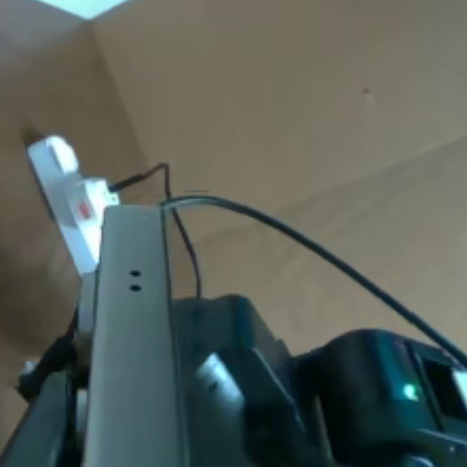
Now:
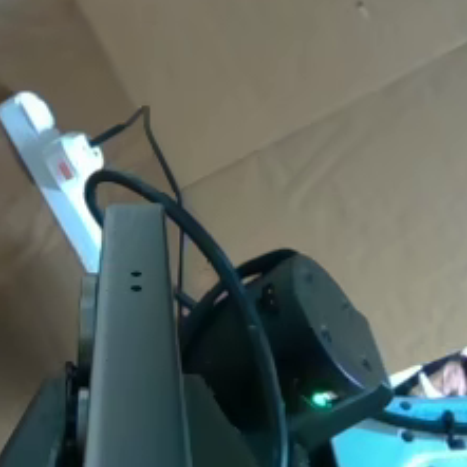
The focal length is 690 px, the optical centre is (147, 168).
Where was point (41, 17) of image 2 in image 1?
[72, 72]
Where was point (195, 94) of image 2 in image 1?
[206, 158]
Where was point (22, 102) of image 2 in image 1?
[52, 145]
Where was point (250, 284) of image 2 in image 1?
moved
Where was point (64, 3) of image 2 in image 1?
[93, 60]
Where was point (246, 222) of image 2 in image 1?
[241, 285]
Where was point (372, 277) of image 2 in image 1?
hidden
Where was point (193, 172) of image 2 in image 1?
[196, 232]
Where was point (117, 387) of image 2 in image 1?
on the gripper
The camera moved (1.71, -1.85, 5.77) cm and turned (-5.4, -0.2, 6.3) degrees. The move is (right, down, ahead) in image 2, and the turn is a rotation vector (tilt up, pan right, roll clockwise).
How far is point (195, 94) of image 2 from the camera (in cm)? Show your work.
In image 1: (206, 158)
Lens distortion: small
With the camera's turn undone = (206, 158) rotated by (5.4, 0.2, -6.3) degrees = (204, 86)
Disparity in x = 204 − 195 = 9 px, too small to triangulate
Depth ≈ 105.2 cm
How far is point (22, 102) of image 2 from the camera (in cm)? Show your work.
In image 1: (52, 145)
Lens distortion: small
With the camera's turn undone = (52, 145) rotated by (5.4, 0.2, -6.3) degrees = (48, 90)
Disparity in x = 48 − 22 = 26 px
Pixels from centre = 48 − 147 = -99 px
Depth = (focal length × move right − pixels from centre × move ahead) / disparity = (690 × 1.71 − (-99) × 5.77) / 26 = (1179.9 − (-571.23)) / 26 = 1751.13 / 26 = 67.4 cm
